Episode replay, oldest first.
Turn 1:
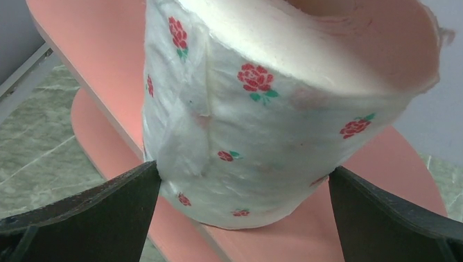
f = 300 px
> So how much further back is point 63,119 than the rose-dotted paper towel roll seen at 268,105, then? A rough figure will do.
Around 0.31 m
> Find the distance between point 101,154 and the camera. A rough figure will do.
Around 0.35 m
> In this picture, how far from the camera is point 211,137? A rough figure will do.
Around 0.11 m
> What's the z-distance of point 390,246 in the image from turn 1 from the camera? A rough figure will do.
Around 0.08 m
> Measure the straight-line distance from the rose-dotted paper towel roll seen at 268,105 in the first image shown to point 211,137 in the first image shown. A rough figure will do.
Around 0.03 m
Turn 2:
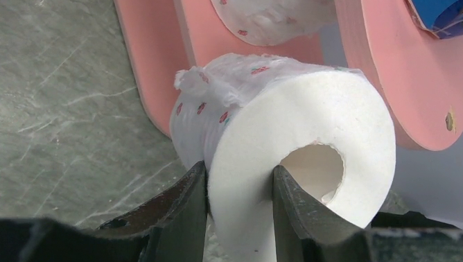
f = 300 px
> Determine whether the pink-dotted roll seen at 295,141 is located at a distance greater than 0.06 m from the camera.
Yep
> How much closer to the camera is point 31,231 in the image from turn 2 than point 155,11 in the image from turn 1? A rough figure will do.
0.05 m
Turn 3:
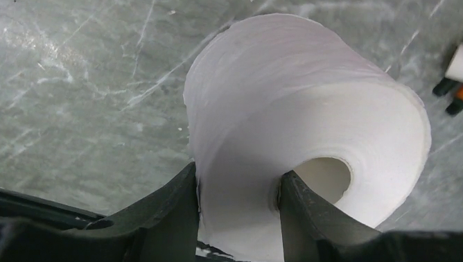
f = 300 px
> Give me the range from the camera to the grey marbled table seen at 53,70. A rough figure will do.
Around 0.23 m
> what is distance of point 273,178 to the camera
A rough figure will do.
Around 0.12 m
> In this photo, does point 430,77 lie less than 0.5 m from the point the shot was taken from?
Yep
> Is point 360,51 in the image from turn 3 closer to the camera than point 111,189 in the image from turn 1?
Nope
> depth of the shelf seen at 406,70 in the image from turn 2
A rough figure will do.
Around 0.16 m
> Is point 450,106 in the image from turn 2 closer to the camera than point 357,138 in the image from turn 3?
Nope
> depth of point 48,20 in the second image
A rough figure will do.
Around 0.38 m
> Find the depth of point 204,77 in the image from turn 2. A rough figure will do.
Around 0.18 m
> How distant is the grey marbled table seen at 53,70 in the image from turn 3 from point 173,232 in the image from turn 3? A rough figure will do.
Around 0.21 m
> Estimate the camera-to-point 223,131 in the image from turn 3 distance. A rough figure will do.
Around 0.11 m
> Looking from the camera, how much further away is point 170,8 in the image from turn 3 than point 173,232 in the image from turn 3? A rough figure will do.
Around 0.15 m
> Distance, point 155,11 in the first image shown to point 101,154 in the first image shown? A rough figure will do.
Around 0.29 m
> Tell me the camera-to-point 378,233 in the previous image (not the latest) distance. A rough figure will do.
Around 0.03 m
